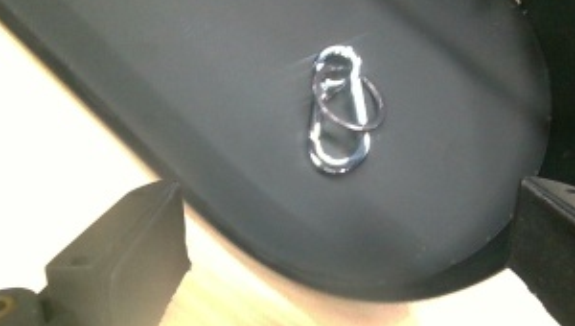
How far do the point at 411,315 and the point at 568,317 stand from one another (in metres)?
0.082

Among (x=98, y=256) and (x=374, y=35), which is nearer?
(x=98, y=256)

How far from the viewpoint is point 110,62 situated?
0.540 ft

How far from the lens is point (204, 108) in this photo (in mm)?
162

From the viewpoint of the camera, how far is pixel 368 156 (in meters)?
0.160

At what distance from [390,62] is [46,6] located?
13.6 centimetres

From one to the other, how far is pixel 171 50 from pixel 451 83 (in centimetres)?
11.1

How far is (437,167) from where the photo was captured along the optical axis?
15.9 centimetres

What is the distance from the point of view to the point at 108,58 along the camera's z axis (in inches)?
6.48

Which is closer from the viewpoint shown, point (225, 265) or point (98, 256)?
point (98, 256)

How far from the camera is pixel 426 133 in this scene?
0.529ft

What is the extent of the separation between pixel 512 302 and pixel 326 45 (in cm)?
12.3

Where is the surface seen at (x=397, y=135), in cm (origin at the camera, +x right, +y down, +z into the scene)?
(4.3, -1.1, 16.1)

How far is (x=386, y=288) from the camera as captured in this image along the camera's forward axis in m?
0.148

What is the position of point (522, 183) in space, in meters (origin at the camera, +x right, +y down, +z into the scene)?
(0.052, 0.004, 0.088)

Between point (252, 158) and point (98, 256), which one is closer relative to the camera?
point (98, 256)

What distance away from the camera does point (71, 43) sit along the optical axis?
16.6 cm

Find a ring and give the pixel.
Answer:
(340, 110)
